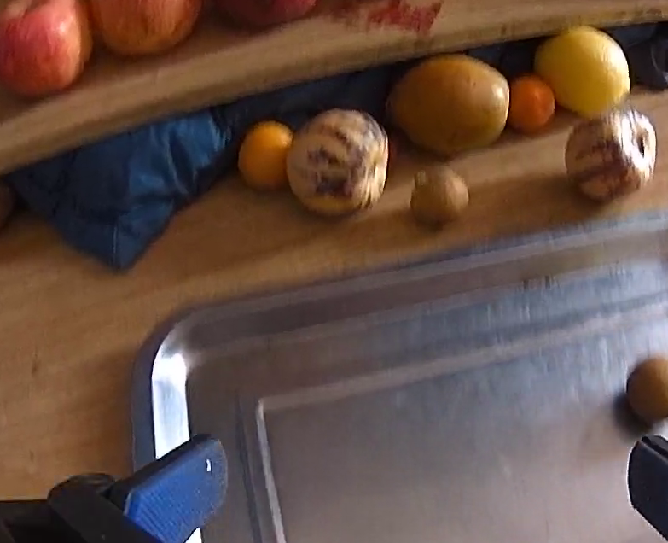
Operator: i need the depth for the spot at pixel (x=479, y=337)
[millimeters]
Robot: about 281 mm
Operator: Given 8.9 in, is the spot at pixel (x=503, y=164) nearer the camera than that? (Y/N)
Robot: N
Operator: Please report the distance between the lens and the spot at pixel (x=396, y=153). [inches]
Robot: about 14.4 in
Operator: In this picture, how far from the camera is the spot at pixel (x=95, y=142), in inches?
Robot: about 12.7 in
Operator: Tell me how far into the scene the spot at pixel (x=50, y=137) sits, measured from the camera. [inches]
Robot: about 12.2 in
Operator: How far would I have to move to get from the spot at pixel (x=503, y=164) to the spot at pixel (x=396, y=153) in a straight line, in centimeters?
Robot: about 6.3 cm
